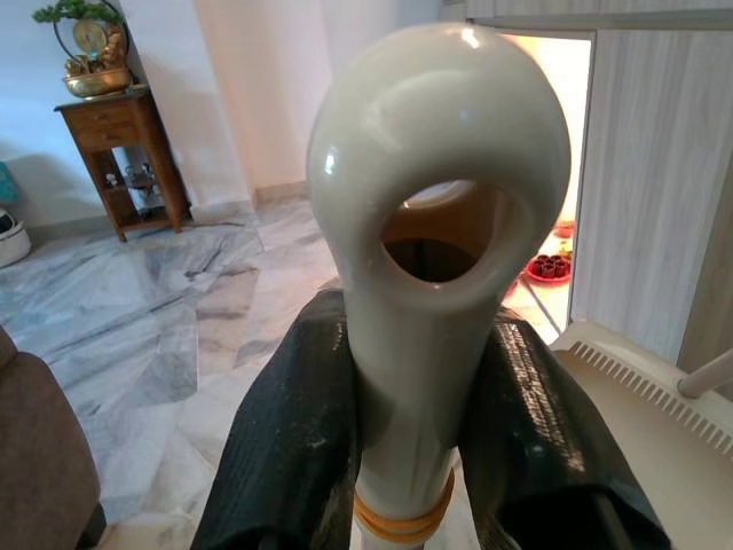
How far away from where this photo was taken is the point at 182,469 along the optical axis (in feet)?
3.453

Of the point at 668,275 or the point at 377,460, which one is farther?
the point at 668,275

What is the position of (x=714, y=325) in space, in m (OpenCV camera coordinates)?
(0.550, 0.085, 0.751)

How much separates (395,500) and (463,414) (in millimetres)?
28

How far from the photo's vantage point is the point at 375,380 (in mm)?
69

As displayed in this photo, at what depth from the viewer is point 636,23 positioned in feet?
2.562

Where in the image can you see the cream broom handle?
[435,103]

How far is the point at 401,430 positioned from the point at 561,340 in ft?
1.459

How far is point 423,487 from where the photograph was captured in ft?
0.298

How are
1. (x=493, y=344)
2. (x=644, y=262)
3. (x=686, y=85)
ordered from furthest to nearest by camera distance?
(x=644, y=262)
(x=686, y=85)
(x=493, y=344)

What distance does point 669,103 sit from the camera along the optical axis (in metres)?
0.726

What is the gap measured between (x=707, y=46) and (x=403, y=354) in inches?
31.32

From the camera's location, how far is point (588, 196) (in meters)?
1.015

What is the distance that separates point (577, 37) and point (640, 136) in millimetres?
298

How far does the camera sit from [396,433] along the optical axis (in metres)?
0.076

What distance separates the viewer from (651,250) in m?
0.816

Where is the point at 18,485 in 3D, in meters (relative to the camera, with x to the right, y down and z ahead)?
(-0.591, 0.355, 0.782)

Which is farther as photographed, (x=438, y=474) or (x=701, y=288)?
(x=701, y=288)
